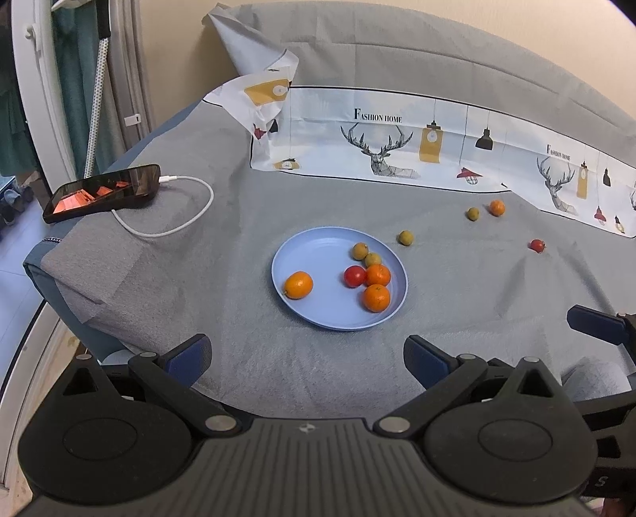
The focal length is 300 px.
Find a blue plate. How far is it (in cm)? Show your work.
Pixel: (318, 252)
Edge pixels: (271, 271), (407, 285)
Span in pixels = sqrt((407 - 271)^2 + (285 - 271)^2) = 137 px
True span ≈ 19.3 cm
Distance from the camera = focal length * true span / span in pixels = 300 * 19.3 / 137 = 42.3 cm
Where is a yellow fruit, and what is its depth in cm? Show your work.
Pixel: (299, 284)
Edge pixels: (287, 296), (309, 275)
Span in pixels = sqrt((309 - 287)^2 + (296 - 275)^2) = 30 px
True span ≈ 4.0 cm
Distance from the camera = focal length * true span / span in pixels = 300 * 4.0 / 30 = 40.0 cm
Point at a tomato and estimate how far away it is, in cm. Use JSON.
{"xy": [354, 277], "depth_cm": 41.0}
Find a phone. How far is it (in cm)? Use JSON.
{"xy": [131, 187], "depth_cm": 28.6}
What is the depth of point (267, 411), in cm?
29.6
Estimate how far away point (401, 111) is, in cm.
65.5
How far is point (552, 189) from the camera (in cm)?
67.6
